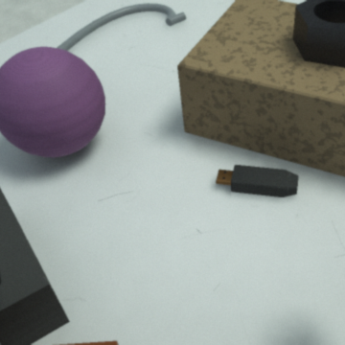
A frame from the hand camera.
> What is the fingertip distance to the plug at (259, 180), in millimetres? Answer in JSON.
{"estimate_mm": 77}
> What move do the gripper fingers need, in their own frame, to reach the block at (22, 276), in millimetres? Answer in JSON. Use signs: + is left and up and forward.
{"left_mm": 50, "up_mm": -13, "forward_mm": 12}
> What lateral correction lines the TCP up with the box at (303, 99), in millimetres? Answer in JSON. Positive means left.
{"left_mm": -48}
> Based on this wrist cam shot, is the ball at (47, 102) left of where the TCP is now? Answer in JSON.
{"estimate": true}
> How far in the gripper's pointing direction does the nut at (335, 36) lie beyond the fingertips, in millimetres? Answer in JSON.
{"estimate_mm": 82}
